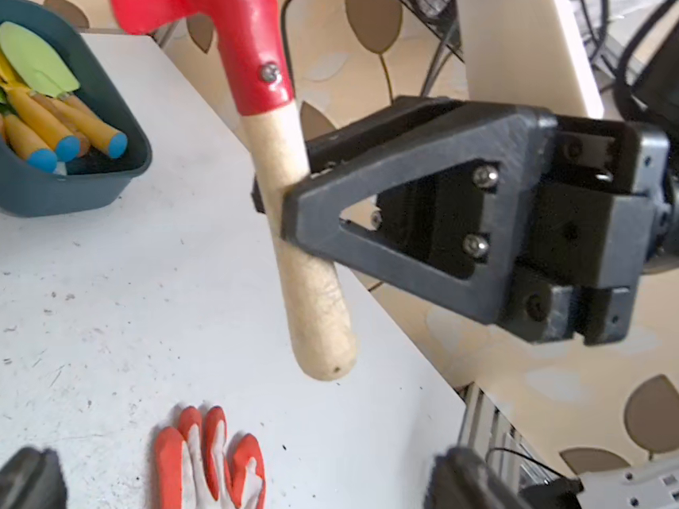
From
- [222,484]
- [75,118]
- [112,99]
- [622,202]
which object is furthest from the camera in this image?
[112,99]

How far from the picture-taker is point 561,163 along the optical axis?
0.189 m

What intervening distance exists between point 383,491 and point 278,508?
0.464ft

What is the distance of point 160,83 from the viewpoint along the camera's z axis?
72.8 centimetres

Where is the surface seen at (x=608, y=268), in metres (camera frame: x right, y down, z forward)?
(0.079, 0.002, 0.180)

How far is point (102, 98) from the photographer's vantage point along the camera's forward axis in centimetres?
53.2

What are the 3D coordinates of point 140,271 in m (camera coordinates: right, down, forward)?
(-0.195, 0.016, 0.501)

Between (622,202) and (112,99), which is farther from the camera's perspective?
(112,99)

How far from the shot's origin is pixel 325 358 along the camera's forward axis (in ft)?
0.613

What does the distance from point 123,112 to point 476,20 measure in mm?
432

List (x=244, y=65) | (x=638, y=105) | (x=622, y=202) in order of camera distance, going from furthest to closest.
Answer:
(x=638, y=105) → (x=622, y=202) → (x=244, y=65)

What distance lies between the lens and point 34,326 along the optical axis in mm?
389

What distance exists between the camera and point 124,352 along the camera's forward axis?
435 mm

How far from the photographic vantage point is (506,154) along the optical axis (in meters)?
0.180

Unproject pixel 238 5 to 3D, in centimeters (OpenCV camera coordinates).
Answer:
(-2.9, -6.6, 14.1)

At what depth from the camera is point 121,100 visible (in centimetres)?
52.3

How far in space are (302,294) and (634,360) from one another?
706mm

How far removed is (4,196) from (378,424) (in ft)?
1.457

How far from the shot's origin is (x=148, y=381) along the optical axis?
0.438 meters

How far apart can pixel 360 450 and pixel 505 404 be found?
341 millimetres

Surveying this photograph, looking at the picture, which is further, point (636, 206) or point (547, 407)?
point (547, 407)

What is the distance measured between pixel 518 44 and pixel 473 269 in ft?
0.251

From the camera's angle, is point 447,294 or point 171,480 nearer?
point 447,294
